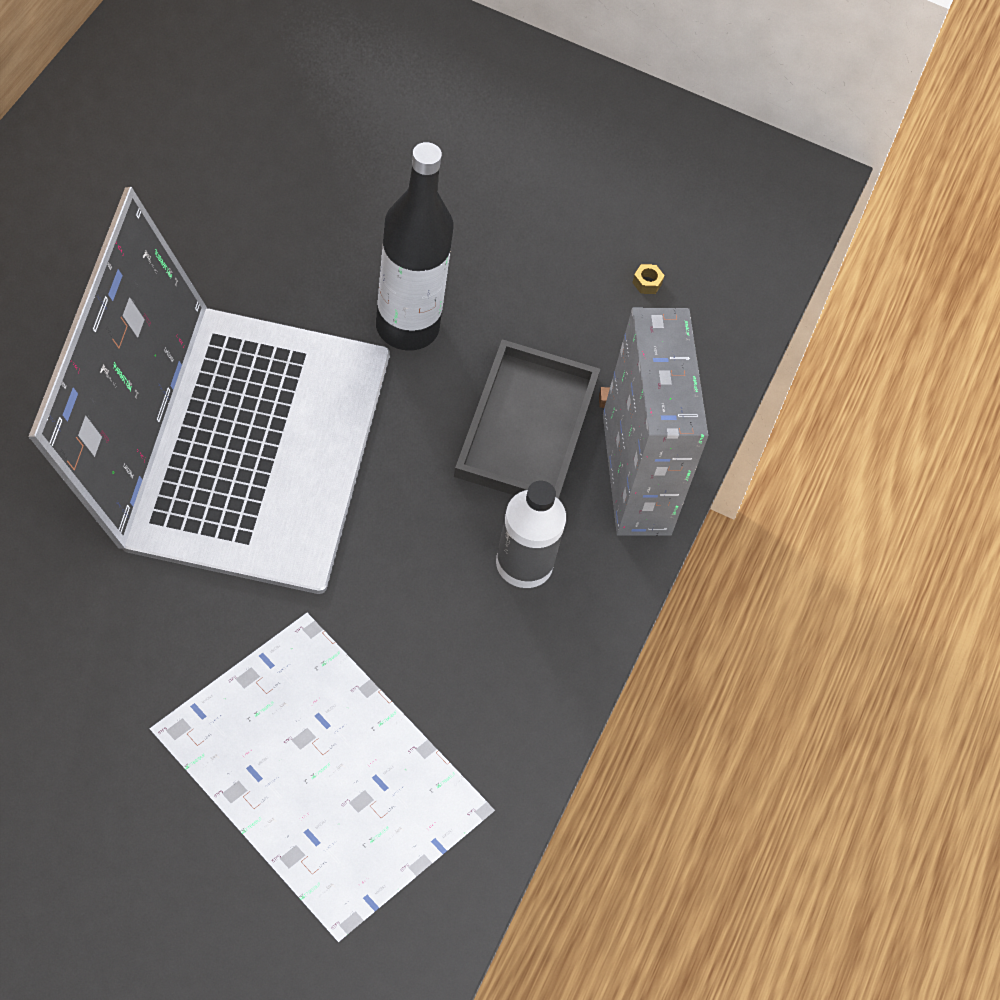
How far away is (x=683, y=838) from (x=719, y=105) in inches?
43.88

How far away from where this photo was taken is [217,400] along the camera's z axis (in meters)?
2.14

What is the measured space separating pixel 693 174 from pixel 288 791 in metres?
0.98

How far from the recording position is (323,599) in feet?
6.69

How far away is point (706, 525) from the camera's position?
3.19 m

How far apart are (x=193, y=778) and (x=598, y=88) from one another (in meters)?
1.08

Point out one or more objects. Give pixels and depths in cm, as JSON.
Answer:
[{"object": "tray", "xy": [526, 420], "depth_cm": 218.6}]

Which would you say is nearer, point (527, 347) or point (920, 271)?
point (527, 347)

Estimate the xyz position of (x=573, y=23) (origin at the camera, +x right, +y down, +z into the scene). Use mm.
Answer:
(97, -626, 2487)

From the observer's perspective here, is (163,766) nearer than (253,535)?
Yes

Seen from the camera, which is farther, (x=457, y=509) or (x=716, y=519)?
(x=716, y=519)

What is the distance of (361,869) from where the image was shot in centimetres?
188.6

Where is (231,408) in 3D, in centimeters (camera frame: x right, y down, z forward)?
(-30.3, -10.3, 213.8)

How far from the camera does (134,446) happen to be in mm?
2052

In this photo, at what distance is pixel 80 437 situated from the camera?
6.399ft

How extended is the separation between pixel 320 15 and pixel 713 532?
3.775 feet

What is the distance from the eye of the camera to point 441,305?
218.8cm

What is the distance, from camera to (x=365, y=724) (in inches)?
77.49
